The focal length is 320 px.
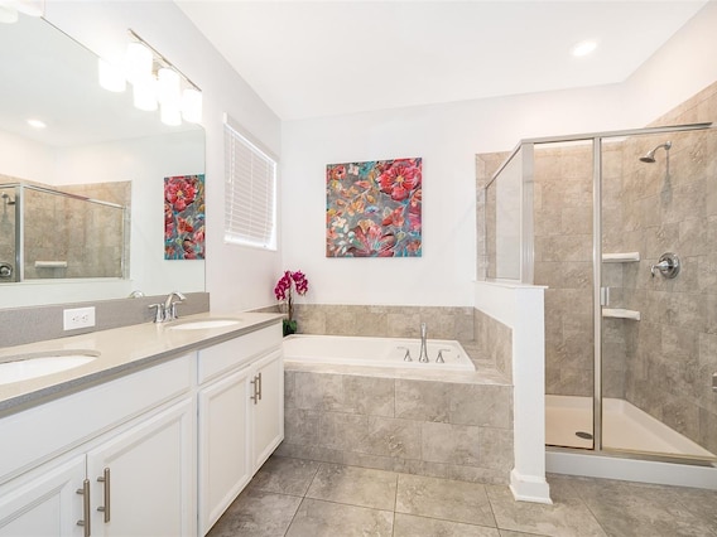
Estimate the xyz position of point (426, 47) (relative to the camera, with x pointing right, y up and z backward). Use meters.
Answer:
(0.43, 1.44, -2.13)

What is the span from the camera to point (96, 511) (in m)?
0.79

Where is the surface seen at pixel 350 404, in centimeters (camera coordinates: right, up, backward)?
(-5, -81, -194)

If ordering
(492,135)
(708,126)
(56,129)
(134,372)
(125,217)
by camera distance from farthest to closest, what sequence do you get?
(492,135), (708,126), (125,217), (56,129), (134,372)

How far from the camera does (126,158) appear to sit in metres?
1.48

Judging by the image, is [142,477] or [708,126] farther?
[708,126]

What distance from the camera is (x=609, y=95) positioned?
2.65 meters

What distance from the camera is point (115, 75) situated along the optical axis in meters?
1.42

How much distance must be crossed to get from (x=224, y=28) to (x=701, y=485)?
3.68 metres

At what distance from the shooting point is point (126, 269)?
1.48 metres

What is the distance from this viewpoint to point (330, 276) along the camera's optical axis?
3027 mm

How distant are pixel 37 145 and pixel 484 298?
260 cm

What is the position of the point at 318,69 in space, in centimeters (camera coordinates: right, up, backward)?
(-29, 144, -233)

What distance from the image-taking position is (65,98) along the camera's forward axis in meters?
1.22

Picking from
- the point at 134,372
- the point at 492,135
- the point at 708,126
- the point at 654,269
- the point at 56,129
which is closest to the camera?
the point at 134,372

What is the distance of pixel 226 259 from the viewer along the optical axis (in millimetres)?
2192

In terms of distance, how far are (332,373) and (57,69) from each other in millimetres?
1891

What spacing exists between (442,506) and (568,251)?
6.84ft

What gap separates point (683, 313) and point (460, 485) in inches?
67.9

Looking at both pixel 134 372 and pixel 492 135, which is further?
pixel 492 135

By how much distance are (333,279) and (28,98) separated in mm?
2255

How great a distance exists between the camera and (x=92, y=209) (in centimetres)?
131

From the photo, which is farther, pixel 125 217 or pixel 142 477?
pixel 125 217
